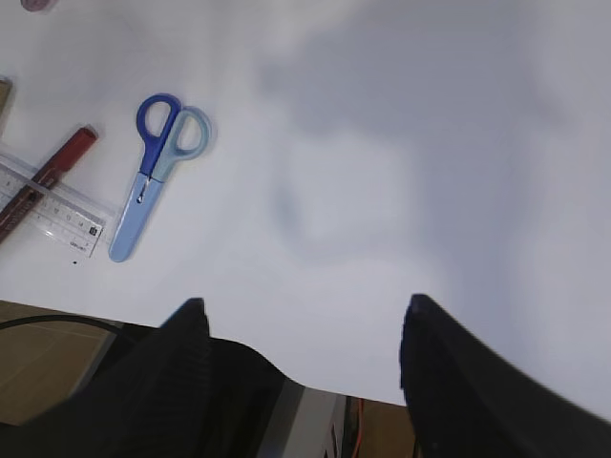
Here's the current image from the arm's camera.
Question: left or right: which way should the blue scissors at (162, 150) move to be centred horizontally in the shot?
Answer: Right

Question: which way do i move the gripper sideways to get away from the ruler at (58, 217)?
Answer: Right

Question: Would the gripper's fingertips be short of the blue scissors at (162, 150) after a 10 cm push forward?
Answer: Yes

